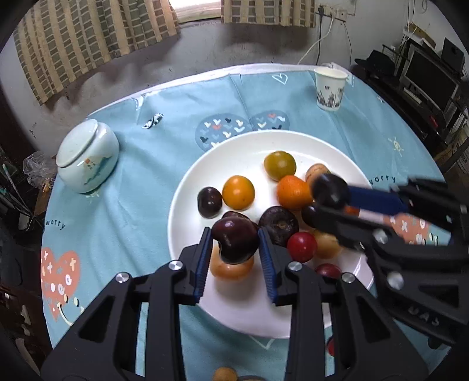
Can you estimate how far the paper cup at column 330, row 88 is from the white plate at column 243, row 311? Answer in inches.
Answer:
distance from the white plate at column 243, row 311 to the paper cup at column 330, row 88 is roughly 14.9 inches
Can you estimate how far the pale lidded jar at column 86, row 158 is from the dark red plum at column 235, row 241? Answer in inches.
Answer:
distance from the dark red plum at column 235, row 241 to the pale lidded jar at column 86, row 158 is roughly 10.1 inches
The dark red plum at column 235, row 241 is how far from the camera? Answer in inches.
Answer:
The picture puts the dark red plum at column 235, row 241 at a depth of 4.2 inches.
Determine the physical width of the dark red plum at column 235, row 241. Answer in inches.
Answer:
In reality, the dark red plum at column 235, row 241 is 1.1 inches wide.
